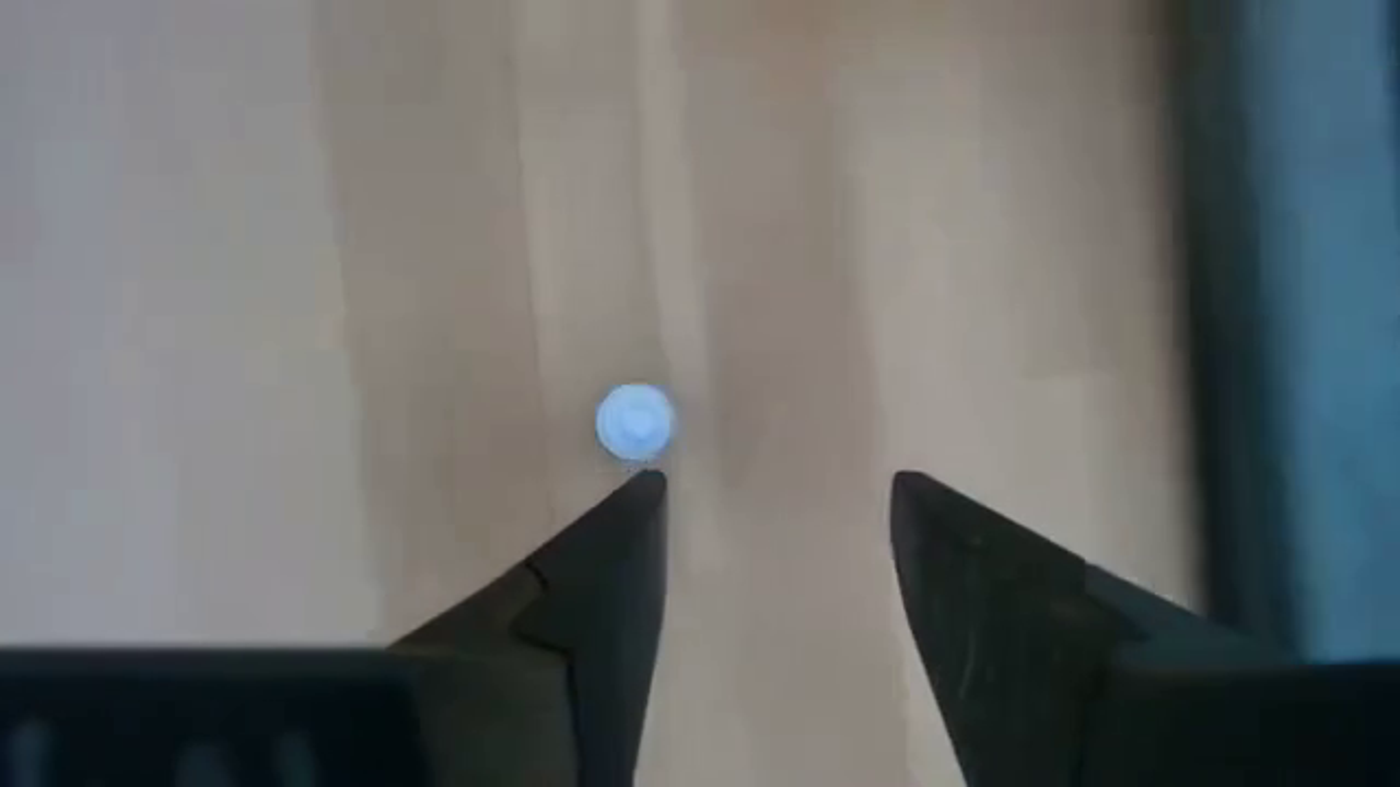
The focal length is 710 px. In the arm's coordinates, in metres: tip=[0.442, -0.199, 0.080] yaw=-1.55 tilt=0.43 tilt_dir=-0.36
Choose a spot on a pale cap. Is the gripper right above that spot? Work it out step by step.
Pale cap: pixel (635, 423)
Spot straight below the gripper: (682, 468)
Offset right in the image ≈ -0.014 m
Offset up in the image ≈ 0.012 m
Image right, in the arm's axes = (cos(yaw), sin(yaw)) = (cos(-1.55), sin(-1.55)) = (0.021, -1.000)
Image up, in the arm's axes = (-sin(yaw), cos(yaw)) = (1.000, 0.021)
Move = offset right × image right + offset up × image up = -0.014 × (0.021, -1.000) + 0.012 × (1.000, 0.021) = (0.012, 0.014) m
Target = tip + move = (0.442, -0.199) + (0.012, 0.014) = (0.454, -0.185) m
Distance to move = √(0.012² + 0.014²) = 0.018 m
Lined up (within 0.02 m)? 0.018 < 0.02, so yes
